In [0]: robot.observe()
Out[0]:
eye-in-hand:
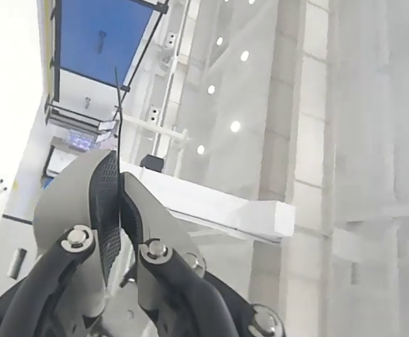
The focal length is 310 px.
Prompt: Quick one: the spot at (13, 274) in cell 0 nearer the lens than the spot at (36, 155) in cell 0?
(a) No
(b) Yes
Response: b

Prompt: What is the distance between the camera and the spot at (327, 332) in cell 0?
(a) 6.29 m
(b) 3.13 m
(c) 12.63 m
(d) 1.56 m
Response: b

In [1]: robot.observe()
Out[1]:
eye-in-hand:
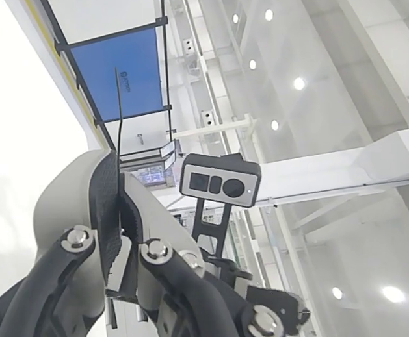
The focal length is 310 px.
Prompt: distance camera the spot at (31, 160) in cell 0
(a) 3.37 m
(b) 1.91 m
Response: a

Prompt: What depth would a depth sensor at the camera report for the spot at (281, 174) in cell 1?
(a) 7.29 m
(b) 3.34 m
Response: b

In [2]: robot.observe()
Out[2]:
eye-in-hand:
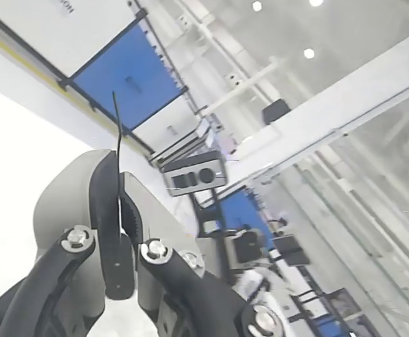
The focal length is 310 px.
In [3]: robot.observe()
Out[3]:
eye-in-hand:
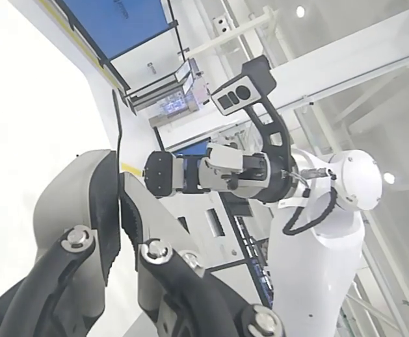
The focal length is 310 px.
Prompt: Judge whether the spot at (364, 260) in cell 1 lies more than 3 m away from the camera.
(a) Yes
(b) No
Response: a

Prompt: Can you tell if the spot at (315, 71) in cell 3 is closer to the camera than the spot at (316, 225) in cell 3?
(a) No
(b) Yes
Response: a

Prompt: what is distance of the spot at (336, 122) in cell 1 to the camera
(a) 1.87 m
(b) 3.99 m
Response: b

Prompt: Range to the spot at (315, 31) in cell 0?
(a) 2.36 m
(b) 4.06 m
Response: b

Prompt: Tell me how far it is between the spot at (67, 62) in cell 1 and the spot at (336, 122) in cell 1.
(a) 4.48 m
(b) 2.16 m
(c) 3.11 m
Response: c

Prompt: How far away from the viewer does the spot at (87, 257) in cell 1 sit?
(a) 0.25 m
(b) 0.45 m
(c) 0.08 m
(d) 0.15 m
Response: c

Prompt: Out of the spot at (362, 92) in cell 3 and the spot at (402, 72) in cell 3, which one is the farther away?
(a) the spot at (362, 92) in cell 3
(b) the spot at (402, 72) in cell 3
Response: a

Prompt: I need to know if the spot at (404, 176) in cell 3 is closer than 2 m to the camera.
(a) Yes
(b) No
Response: b

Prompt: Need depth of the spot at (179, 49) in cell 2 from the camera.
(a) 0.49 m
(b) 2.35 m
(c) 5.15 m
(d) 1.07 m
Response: c

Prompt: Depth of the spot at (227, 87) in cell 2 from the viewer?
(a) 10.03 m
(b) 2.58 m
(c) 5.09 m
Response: c

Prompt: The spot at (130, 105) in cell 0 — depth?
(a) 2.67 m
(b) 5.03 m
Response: b

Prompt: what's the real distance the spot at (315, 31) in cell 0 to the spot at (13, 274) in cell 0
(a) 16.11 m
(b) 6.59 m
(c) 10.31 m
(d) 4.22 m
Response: d

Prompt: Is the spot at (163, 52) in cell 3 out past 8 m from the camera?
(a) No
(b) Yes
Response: a

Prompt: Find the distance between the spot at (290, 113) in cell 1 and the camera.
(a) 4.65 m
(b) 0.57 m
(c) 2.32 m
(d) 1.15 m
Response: a

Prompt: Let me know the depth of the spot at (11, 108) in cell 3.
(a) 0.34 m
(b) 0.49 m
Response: a

